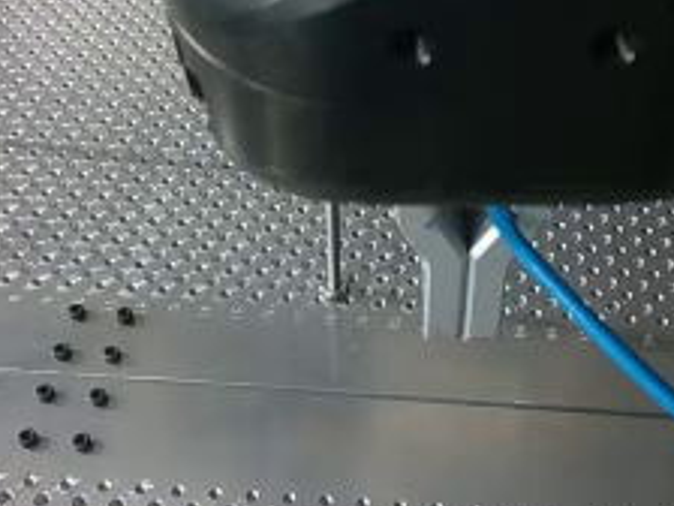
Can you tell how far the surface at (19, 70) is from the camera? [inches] around 29.5 inches
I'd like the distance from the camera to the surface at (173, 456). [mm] around 512 millimetres
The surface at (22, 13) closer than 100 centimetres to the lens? yes
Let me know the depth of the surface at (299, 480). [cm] around 50.1 centimetres
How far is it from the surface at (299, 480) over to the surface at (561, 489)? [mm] around 143 millimetres
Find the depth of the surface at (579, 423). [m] around 0.521 metres
